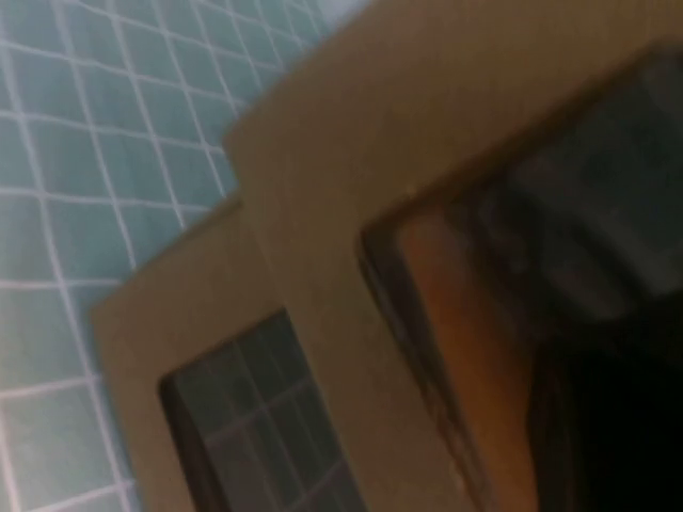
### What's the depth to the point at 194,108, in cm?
Roughly 46.7 centimetres

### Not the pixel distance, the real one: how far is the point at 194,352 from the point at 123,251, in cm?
Roughly 10.7 centimetres

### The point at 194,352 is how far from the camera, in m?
Roughly 0.274 metres

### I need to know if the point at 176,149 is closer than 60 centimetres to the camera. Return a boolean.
True

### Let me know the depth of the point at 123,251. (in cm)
Roughly 35.3 centimetres

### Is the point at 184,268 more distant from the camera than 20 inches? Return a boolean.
False

